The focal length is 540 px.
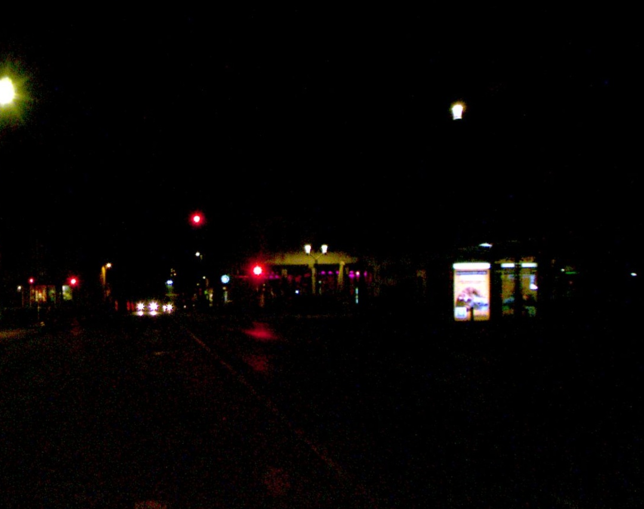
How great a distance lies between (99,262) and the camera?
59205mm

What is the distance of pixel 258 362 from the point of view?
40.4 ft

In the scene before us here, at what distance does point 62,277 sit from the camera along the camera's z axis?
47671 mm

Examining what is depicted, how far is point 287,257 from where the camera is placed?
39.7 m

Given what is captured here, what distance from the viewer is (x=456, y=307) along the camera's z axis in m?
19.9

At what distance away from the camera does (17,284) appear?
46393 millimetres

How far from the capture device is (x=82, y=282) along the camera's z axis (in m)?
47.8

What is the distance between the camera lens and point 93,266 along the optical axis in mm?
53839

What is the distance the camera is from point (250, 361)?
41.5 ft
